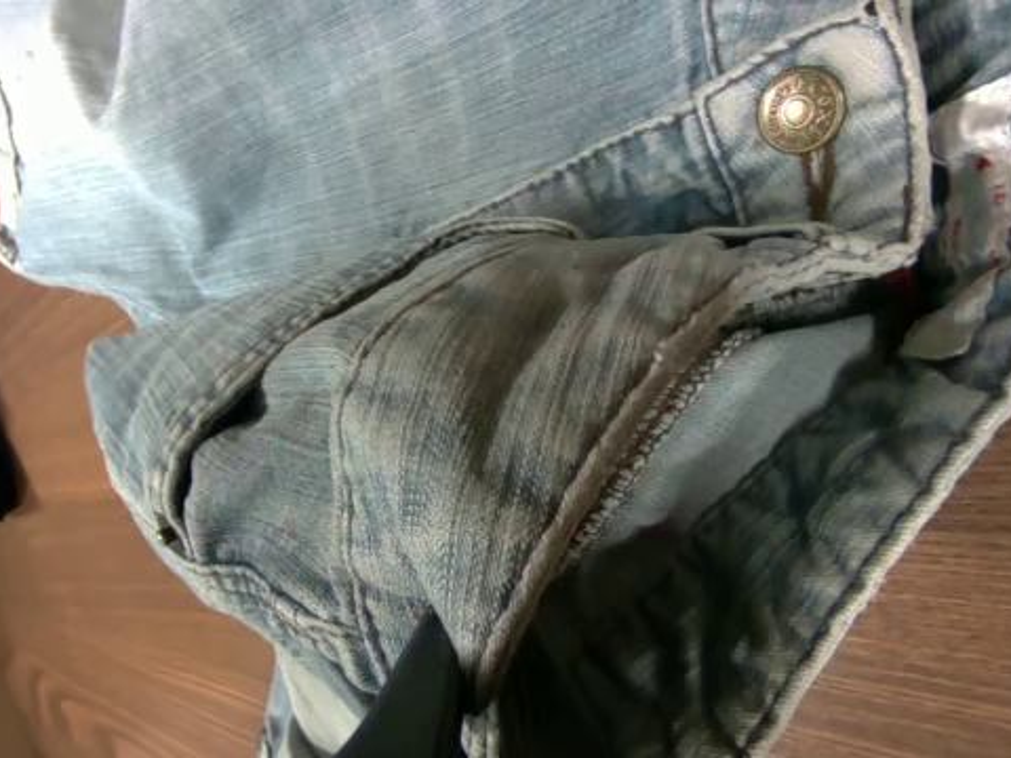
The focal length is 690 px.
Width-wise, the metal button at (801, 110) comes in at 0.7in.
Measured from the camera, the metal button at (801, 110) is 5.6in away.
